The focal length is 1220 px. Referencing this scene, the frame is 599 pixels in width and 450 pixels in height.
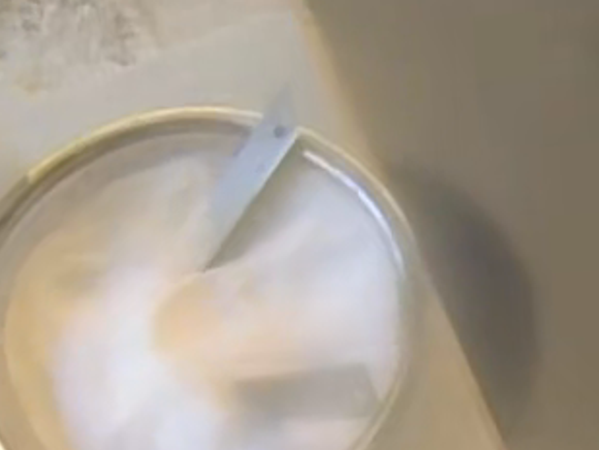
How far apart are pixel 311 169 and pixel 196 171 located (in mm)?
43

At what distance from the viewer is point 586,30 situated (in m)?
1.577

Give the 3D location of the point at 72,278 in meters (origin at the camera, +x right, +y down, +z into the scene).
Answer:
(-0.078, 0.018, 0.423)

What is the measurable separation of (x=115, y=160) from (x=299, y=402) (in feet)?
0.381

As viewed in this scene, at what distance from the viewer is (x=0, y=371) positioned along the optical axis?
40.1cm

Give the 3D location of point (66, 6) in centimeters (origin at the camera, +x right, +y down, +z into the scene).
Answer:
(-9.9, -9.3, 52.3)

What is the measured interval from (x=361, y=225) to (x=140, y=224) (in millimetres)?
79

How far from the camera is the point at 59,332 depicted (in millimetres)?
412

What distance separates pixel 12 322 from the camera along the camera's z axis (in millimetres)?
411

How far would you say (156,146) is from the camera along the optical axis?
44.6cm

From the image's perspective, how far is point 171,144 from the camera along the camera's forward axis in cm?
44.4

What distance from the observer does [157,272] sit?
16.74 inches

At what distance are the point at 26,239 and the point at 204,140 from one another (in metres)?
0.073

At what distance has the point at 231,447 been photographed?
15.07 inches

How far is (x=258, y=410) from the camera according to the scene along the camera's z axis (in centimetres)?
38.6

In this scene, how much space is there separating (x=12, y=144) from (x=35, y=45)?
0.177 ft

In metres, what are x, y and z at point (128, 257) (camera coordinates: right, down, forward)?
(-0.059, 0.011, 0.428)

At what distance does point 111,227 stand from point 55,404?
68 mm
